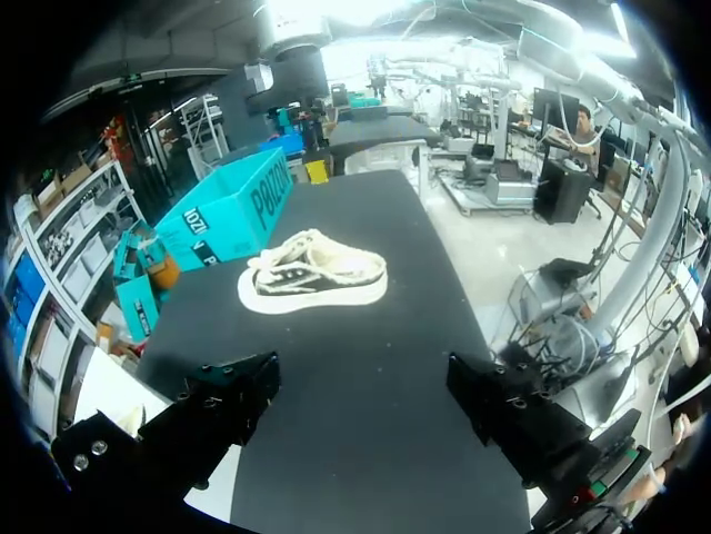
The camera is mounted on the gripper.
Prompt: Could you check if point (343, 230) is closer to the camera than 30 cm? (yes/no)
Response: No.

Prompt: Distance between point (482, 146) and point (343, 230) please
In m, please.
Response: 2.167 m.

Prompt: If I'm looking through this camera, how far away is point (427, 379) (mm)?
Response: 269 mm.

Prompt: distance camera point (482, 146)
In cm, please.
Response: 186.0 cm.

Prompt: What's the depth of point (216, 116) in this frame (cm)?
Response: 263.9 cm.

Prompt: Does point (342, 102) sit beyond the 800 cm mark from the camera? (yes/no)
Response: No.

